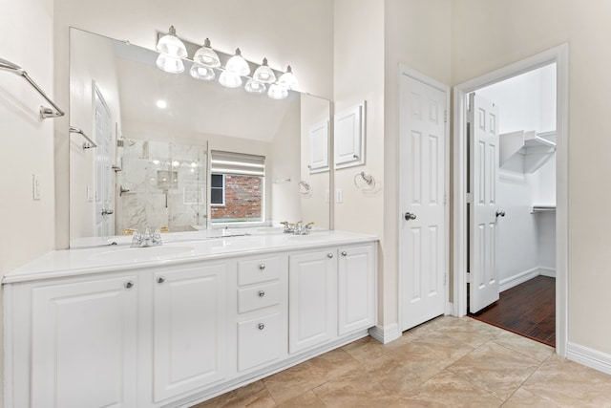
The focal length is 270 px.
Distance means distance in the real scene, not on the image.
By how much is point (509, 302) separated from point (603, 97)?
2.11m

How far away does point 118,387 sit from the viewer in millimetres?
1180

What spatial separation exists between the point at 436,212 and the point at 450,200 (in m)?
0.22

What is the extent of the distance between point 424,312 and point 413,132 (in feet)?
5.13

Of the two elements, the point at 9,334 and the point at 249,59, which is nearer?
the point at 9,334

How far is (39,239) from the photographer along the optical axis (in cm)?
130

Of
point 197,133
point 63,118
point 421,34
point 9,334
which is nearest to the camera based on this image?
point 9,334

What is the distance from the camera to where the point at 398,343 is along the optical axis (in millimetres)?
2074

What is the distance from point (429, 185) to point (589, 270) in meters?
1.15

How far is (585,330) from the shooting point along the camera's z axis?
5.74ft

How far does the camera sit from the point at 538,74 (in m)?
3.79

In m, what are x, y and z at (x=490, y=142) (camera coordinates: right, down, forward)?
(1.90, -0.63, 2.77)

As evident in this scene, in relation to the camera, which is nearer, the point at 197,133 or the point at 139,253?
the point at 139,253

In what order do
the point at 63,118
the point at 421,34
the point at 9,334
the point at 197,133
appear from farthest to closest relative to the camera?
the point at 421,34 > the point at 197,133 > the point at 63,118 > the point at 9,334

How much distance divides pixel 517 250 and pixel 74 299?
4407 mm

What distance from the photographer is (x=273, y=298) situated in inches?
63.9

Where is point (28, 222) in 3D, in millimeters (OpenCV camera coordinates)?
(-1227, 80, 1189)

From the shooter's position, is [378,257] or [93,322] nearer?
[93,322]

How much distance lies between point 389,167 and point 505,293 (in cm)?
238

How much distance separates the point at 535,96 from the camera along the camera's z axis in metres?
3.75

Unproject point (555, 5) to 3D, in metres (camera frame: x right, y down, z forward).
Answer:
(1.74, -1.39, 1.88)

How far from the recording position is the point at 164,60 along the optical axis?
1771mm

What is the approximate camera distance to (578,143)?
5.80ft
